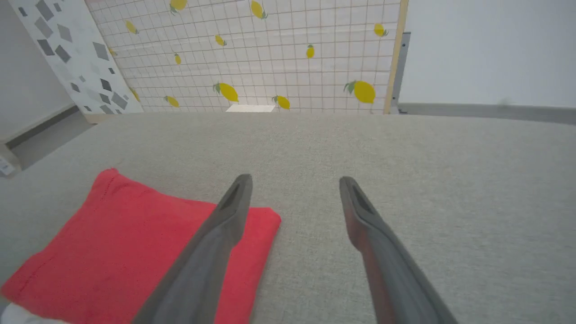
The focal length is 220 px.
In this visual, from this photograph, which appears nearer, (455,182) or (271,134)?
(455,182)

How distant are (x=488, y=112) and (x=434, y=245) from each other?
1.099 metres

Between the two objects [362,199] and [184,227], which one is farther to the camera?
[184,227]

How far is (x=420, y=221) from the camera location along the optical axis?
21.8cm

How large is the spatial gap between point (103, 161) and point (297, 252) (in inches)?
15.08

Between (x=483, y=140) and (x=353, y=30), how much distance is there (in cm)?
60.0

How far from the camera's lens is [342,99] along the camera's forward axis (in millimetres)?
907

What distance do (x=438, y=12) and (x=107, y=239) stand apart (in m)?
1.113

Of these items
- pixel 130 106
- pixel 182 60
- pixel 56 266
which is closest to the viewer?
pixel 56 266

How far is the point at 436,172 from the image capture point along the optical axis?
26.8 centimetres

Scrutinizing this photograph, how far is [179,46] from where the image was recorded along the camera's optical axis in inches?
36.88

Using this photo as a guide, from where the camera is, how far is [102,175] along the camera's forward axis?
255mm

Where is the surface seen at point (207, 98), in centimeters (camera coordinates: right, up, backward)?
(-38.9, 30.2, -107.3)

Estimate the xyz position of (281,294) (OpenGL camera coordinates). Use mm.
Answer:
(-6, -113, -187)

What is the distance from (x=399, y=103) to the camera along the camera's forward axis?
1.036 m

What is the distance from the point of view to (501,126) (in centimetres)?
34.1

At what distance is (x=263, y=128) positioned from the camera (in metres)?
0.399

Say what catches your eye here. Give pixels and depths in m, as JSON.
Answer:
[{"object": "red garment", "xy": [125, 257], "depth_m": 0.191}]
